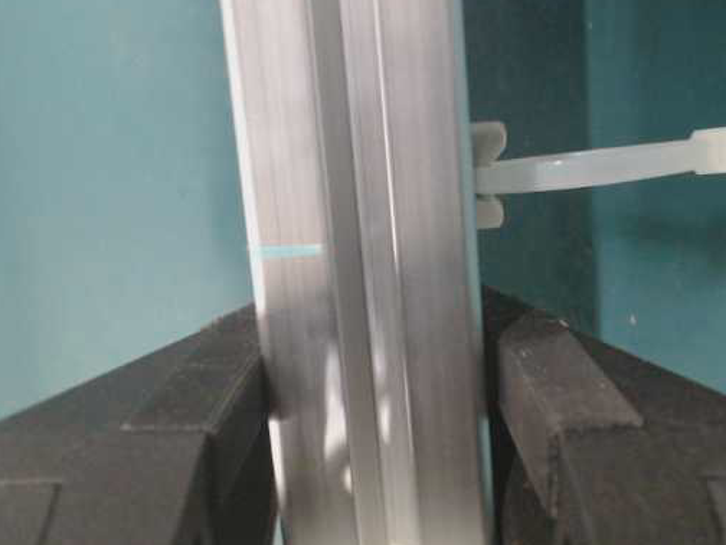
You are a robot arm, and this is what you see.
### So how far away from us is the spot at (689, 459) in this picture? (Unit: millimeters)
81 millimeters from the camera.

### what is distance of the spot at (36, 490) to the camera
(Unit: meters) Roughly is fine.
Somewhere near 0.08 meters.

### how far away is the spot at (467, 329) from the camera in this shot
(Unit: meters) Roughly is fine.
It's 0.11 meters away.

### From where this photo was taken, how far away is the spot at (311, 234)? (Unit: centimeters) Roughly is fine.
It's about 11 centimeters away.

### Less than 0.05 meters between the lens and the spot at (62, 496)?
Nope.

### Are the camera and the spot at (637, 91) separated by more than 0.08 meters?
Yep.

